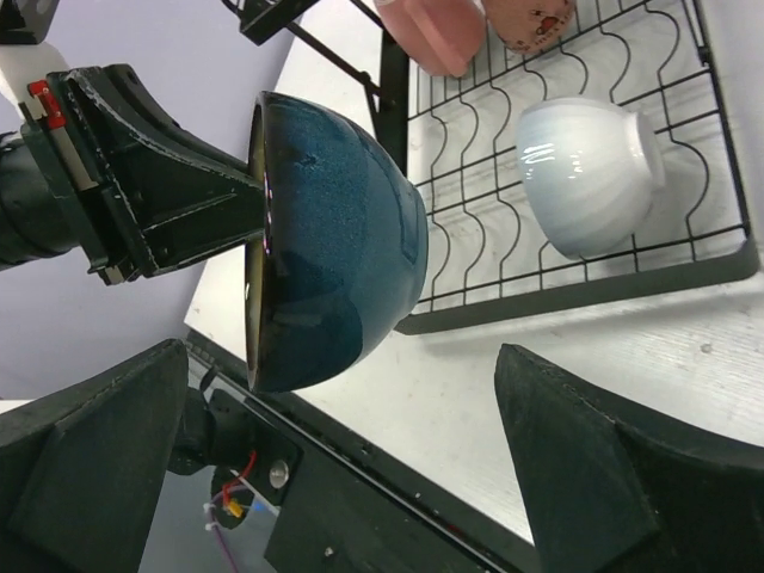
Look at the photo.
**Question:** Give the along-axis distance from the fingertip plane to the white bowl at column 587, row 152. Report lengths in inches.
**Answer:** 7 in.

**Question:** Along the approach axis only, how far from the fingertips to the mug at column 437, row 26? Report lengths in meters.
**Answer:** 0.43 m.

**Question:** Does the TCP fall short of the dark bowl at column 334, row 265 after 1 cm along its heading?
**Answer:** Yes.

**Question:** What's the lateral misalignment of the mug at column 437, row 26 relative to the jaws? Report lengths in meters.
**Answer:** Right 0.09 m.

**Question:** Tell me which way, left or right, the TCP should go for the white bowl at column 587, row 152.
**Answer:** Right.

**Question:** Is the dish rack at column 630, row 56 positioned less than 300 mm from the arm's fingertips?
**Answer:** No.

